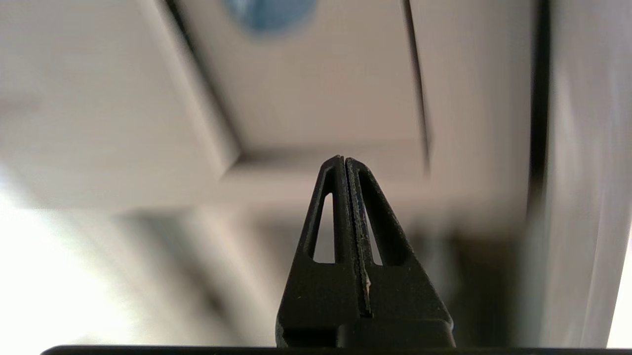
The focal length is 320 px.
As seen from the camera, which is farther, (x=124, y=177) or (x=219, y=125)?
(x=124, y=177)

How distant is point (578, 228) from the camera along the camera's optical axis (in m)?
0.181

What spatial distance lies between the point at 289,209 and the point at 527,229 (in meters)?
0.196

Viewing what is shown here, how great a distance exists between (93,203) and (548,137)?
54.4 centimetres

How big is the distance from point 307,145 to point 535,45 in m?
0.162

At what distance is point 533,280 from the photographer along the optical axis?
0.803 feet

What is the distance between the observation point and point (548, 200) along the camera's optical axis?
0.653 ft

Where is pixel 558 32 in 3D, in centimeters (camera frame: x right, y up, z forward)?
(11.6, 7.1, 15.3)

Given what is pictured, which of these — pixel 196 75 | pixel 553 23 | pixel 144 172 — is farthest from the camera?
pixel 144 172

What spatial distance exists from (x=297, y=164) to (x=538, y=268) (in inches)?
7.88

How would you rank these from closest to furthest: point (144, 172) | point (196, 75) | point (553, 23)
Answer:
1. point (553, 23)
2. point (196, 75)
3. point (144, 172)

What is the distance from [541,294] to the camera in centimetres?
23.7

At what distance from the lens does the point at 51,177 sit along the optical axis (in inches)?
18.65

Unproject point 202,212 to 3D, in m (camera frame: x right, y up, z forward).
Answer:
(-0.132, -0.038, 0.377)

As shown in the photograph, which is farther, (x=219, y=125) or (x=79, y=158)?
(x=79, y=158)

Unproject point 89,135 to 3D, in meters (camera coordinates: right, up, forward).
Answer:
(-0.266, 0.053, 0.378)

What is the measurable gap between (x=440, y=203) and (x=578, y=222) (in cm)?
8.2

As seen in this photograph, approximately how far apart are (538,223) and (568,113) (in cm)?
8.2

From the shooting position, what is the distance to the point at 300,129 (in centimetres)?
26.2

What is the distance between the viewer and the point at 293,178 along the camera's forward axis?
293mm

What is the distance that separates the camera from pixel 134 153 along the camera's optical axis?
362 mm

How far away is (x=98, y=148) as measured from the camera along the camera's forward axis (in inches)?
15.19

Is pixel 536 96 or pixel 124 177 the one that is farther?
pixel 124 177
